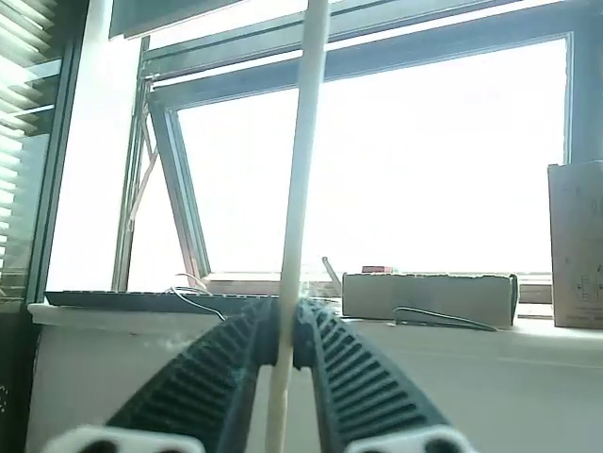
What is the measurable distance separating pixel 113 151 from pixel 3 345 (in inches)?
16.15

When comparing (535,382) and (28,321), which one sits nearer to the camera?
(535,382)

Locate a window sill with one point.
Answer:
[141, 321]

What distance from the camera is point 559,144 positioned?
0.64m

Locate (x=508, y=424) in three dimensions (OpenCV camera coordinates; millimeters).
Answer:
(201, 203, 439)

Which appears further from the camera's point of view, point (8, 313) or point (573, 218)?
point (8, 313)

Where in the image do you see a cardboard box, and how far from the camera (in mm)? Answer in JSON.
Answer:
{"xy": [577, 246], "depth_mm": 482}

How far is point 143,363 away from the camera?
0.62 m

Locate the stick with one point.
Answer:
[303,142]

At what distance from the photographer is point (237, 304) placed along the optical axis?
0.56 m

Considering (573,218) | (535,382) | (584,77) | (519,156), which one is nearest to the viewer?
(535,382)

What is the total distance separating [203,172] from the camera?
906 millimetres

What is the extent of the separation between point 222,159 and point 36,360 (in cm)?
48.7

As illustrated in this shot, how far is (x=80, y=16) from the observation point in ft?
2.63

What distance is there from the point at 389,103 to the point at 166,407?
2.367 ft

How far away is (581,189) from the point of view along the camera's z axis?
0.48m

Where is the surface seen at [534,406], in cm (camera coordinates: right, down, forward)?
(22.4, 18.1, 43.0)

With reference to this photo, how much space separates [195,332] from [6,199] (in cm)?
45.1

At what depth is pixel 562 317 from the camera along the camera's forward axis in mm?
485

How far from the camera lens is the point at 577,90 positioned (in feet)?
1.95
